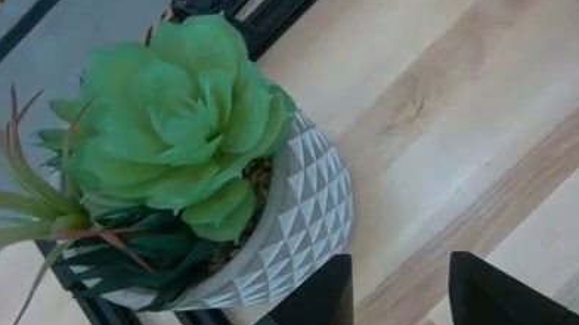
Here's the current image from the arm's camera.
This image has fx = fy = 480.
please estimate depth for the potted plant located at (x=176, y=142)
(Unit: cm) Answer: 20.5cm.
Is the spot at (x=276, y=58) or the spot at (x=559, y=146) the nearer one? Answer: The spot at (x=559, y=146).
Which object lies further away from the lens, the spot at (x=550, y=92) or the spot at (x=238, y=130)? Answer: The spot at (x=550, y=92).
Give the depth of the spot at (x=386, y=231) relative to the camera. (Unit: cm) Answer: 31.7cm.
Which is farther from the spot the photo was taken from, the spot at (x=2, y=31) or the spot at (x=377, y=117)? Answer: The spot at (x=2, y=31).
Find the distance between the potted plant located at (x=176, y=142) and the spot at (x=377, y=117). (Unit: cm) Answer: 17.6cm.
Distance between the spot at (x=559, y=146) and the spot at (x=2, y=31) please
(Unit: cm) Answer: 199.5cm.
